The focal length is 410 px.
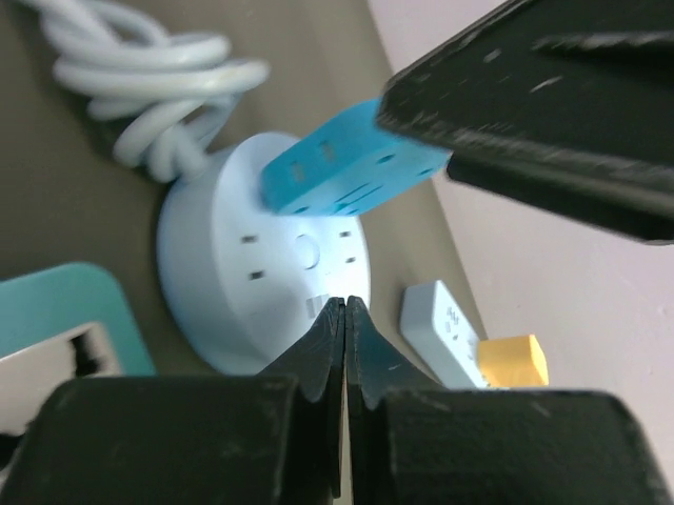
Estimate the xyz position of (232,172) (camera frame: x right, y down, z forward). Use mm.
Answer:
(-38, -28, 141)

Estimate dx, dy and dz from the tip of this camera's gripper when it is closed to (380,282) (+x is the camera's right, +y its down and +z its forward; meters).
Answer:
(0.025, 0.001, 0.129)

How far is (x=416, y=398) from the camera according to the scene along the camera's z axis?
0.108 feet

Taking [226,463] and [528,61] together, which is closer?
[226,463]

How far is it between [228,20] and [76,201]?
134 mm

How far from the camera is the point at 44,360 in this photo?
0.275ft

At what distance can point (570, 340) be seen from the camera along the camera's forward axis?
469 millimetres

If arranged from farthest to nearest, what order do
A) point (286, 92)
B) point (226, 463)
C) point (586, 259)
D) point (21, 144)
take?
point (586, 259) → point (286, 92) → point (21, 144) → point (226, 463)

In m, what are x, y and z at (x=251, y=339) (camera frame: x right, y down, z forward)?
(-0.029, 0.028, 0.133)

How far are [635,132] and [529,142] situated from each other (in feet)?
0.06

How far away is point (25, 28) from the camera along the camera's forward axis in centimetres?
12.5

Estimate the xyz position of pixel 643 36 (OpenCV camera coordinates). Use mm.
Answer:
(53, -38, 71)

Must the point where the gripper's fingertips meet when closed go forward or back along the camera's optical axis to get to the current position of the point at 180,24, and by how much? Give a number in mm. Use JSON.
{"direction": "forward", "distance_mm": 30}

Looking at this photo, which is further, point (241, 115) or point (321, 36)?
point (321, 36)

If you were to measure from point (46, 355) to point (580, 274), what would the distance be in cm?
47.4

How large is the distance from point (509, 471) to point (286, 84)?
243 mm

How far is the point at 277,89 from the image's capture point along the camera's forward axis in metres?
0.23

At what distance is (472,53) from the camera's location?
0.284ft

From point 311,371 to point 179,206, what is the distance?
0.09m

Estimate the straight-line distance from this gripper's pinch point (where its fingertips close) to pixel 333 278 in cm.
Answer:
3.3

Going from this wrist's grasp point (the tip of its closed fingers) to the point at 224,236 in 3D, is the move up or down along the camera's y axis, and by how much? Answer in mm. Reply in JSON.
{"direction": "up", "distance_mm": 25}

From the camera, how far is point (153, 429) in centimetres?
3.2

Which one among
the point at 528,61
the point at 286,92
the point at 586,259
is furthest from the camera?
the point at 586,259

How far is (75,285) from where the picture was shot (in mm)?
92

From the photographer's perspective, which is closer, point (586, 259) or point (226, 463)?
point (226, 463)

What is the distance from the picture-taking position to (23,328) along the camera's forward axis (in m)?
0.08

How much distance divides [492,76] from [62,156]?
124 millimetres
